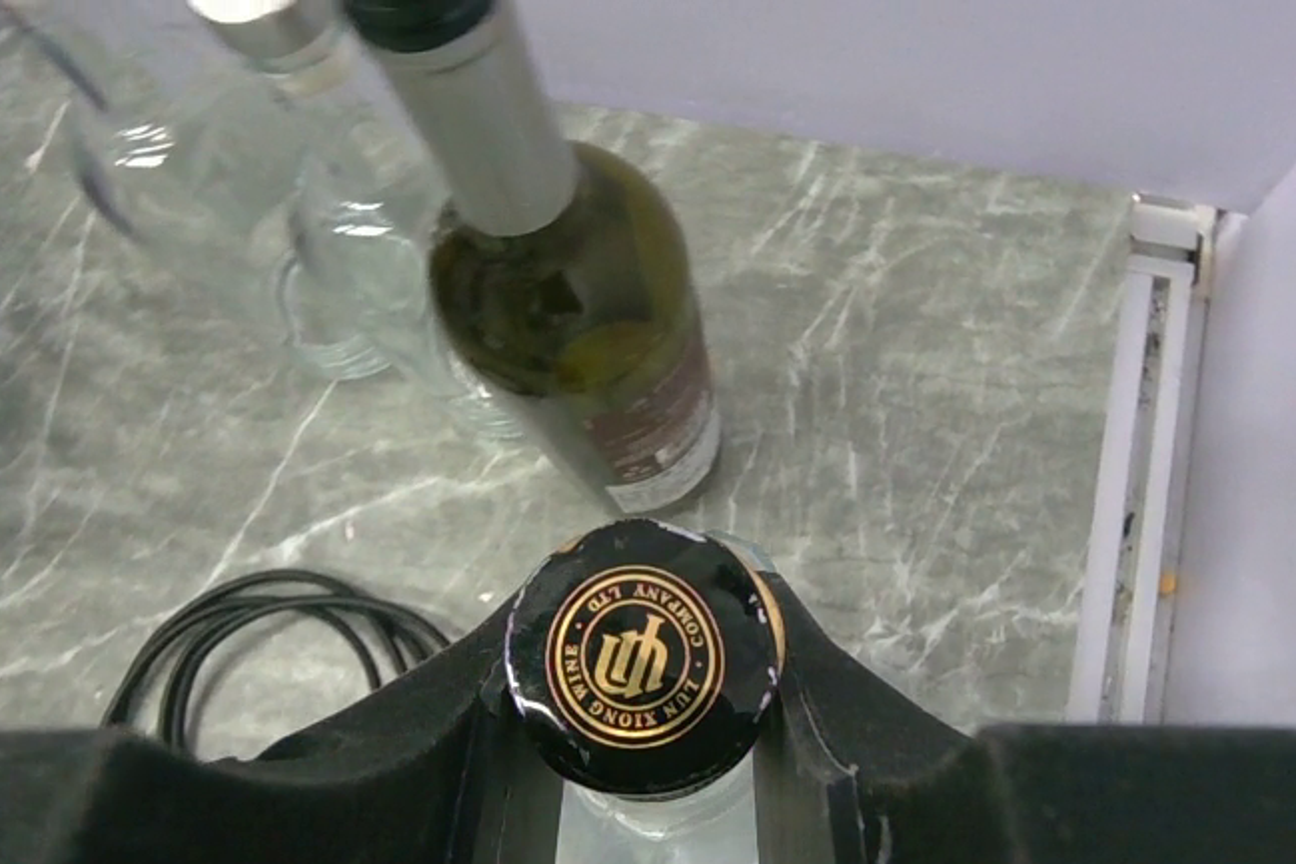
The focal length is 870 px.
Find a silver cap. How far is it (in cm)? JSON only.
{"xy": [272, 48], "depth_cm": 21.3}
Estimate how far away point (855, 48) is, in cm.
39.7
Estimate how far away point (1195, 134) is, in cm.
39.5
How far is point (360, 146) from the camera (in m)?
0.264
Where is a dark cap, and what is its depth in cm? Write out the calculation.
Location: (642, 637)
Edges: (608, 793), (674, 527)
Span in the image = √((674 − 608)² + (793 − 527)²) = 274 px
Real span ≈ 3.2 cm
Depth = focal length × real span ÷ span in the image = 870 × 3.2 ÷ 274 = 10.2 cm
